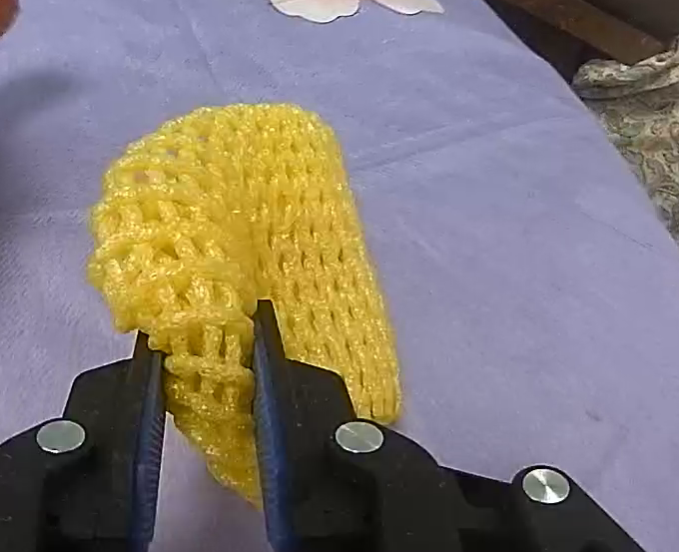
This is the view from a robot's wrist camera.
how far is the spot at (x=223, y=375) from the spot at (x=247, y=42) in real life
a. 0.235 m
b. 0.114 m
a.
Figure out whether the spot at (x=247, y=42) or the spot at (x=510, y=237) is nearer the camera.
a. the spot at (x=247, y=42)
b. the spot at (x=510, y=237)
b.
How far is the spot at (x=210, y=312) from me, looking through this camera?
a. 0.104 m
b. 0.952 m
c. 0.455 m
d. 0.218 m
a.
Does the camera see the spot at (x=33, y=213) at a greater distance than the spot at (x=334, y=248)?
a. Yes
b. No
a.
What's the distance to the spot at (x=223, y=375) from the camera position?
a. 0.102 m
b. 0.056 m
a.
